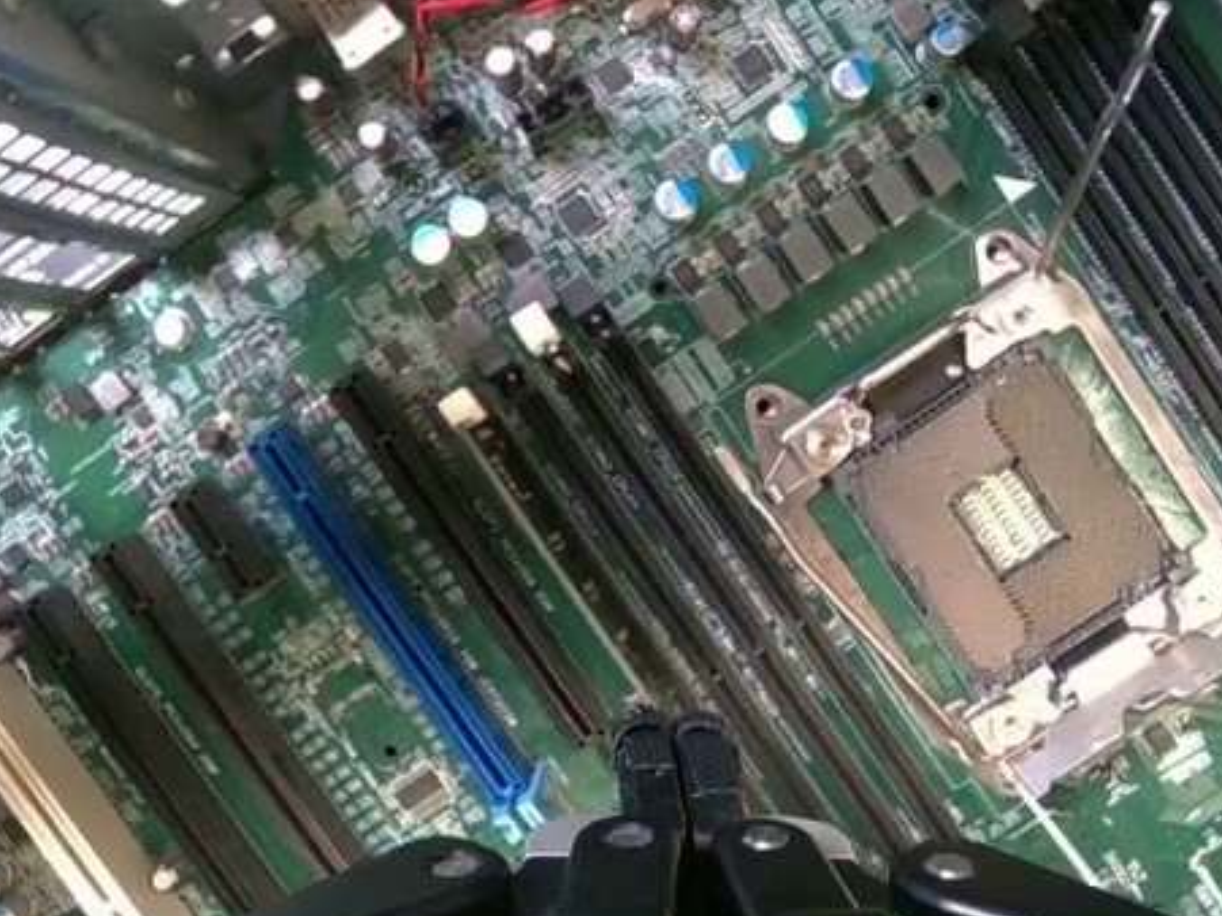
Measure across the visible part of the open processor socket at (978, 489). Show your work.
Real span: about 8.5 cm
Edge pixels: (893, 358), (1126, 717)
Span in pixels = sqrt((1126 - 893)^2 + (717 - 358)^2) = 428 px
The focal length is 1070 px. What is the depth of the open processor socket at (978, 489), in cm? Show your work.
Depth = focal length * real span / span in pixels = 1070 * 8.5 / 428 = 21.2 cm
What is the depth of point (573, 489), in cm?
21.9
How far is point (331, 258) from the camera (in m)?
0.221
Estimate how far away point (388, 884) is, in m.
0.098
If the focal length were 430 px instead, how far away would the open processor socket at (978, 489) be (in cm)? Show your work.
Depth = focal length * real span / span in pixels = 430 * 8.5 / 428 = 8.5 cm
